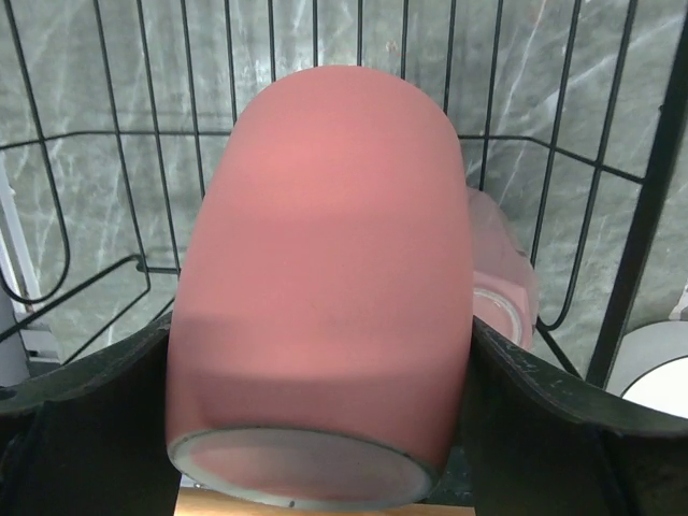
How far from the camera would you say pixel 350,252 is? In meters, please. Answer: 0.098m.
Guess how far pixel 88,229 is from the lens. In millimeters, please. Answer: 361mm.
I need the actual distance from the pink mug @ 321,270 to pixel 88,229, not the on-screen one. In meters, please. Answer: 0.329m.
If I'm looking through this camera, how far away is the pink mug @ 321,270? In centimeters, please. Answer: 9.6cm.
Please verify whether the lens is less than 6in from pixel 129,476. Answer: Yes.
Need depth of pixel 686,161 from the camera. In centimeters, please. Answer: 29.6cm.
